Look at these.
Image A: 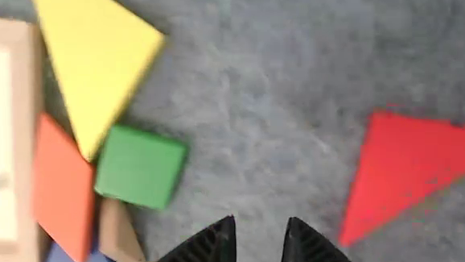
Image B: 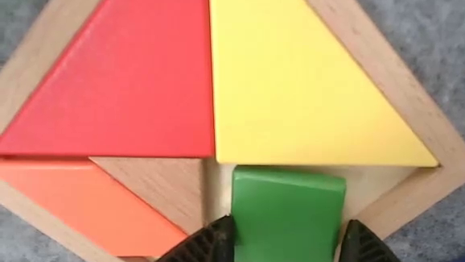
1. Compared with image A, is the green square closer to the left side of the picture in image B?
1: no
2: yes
1: no
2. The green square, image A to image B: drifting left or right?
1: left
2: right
2: right
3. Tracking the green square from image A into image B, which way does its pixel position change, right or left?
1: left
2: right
2: right
